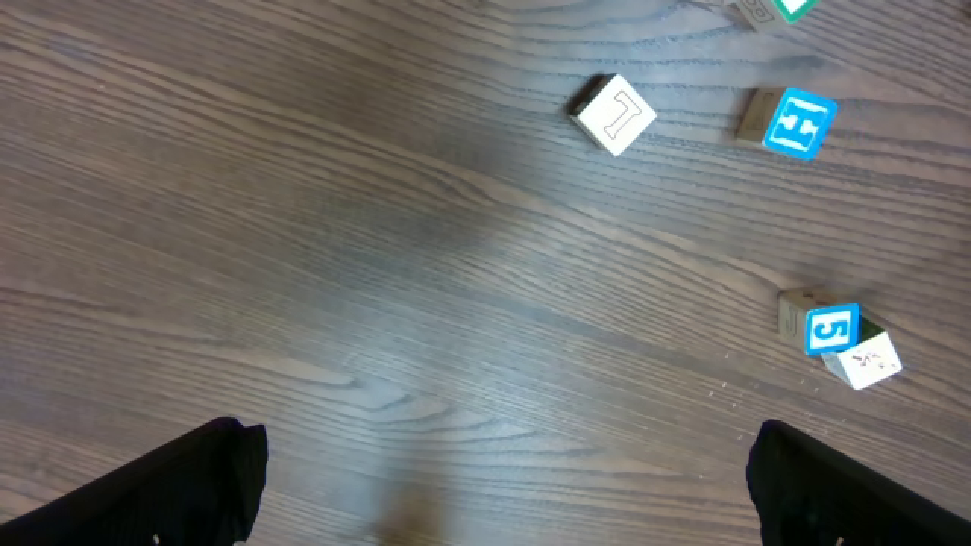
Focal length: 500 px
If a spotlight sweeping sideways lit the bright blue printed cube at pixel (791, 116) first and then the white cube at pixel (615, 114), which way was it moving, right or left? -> left
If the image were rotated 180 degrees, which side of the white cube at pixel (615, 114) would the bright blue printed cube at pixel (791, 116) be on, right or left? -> left
